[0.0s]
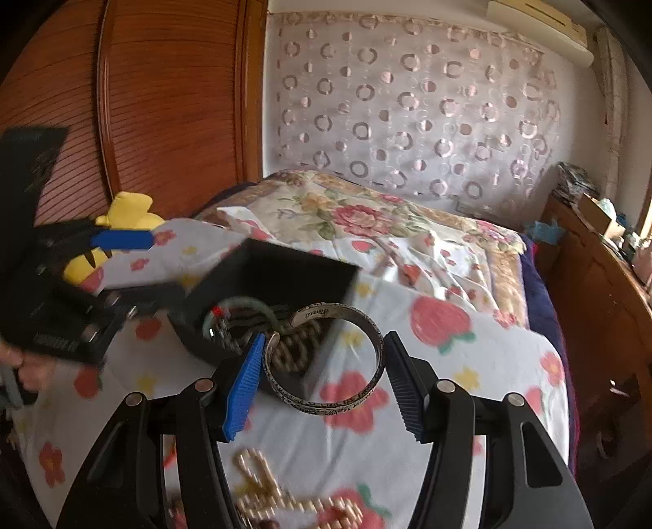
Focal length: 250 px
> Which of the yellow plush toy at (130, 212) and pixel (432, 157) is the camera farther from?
Pixel (432, 157)
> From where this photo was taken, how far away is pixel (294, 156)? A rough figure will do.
205cm
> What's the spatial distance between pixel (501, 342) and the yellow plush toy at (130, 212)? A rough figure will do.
83cm
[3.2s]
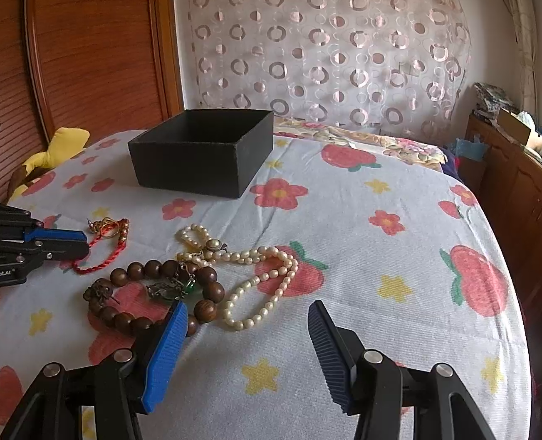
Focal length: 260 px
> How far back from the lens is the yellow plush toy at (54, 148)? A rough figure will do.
53cm
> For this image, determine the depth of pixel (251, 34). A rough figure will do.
168cm
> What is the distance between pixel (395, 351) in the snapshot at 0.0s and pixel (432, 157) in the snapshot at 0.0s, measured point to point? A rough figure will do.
195cm
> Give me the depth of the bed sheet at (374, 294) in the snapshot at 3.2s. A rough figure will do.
16cm
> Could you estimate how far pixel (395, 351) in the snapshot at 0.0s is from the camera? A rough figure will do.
10cm
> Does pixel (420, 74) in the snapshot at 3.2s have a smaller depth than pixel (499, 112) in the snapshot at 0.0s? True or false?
False
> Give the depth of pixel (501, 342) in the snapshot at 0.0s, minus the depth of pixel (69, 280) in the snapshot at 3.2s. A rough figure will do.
8cm
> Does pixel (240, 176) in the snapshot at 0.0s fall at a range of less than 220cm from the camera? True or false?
True
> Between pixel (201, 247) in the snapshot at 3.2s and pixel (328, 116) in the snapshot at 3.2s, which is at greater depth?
Pixel (328, 116) in the snapshot at 3.2s
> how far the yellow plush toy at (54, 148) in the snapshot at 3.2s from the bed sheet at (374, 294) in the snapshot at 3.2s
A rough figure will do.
83cm
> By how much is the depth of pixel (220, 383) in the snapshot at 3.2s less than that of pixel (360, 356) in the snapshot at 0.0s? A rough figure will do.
11cm
